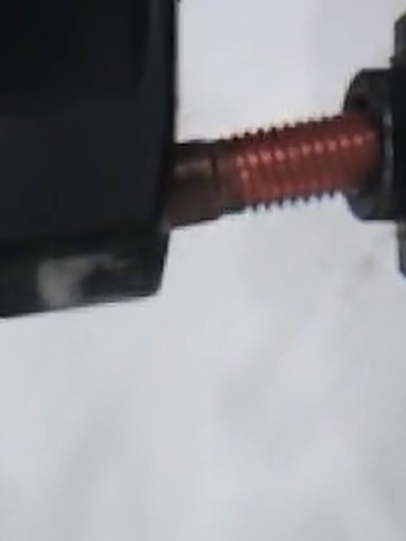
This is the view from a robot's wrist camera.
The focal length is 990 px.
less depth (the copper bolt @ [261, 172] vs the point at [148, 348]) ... The copper bolt @ [261, 172].
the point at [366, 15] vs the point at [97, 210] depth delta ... 346 millimeters.
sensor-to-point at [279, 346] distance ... 460 millimeters.
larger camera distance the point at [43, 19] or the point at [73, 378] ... The point at [73, 378].
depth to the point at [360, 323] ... 424 millimeters.
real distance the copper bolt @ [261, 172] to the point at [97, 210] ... 19 millimeters.
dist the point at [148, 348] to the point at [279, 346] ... 104 millimeters.
